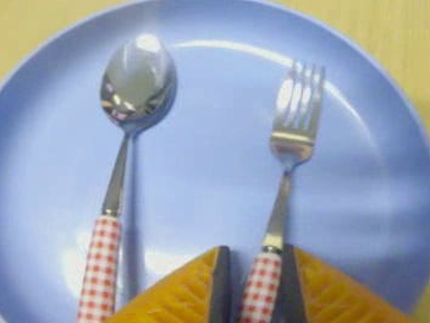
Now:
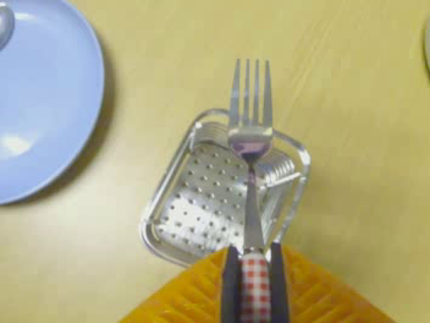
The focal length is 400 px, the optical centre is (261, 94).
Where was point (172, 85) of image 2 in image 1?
out of view
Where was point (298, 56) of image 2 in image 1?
out of view
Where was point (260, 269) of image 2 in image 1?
on the gripper
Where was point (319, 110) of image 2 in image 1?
out of view
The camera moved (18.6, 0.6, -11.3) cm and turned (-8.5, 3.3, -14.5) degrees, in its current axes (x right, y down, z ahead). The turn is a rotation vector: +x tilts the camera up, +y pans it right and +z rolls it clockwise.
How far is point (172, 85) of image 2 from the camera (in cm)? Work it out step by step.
In image 1: out of view, so can't triangulate
Depth ≈ 34.2 cm
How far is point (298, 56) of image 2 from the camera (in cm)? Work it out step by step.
In image 1: out of view, so can't triangulate
Depth ≈ 37.5 cm
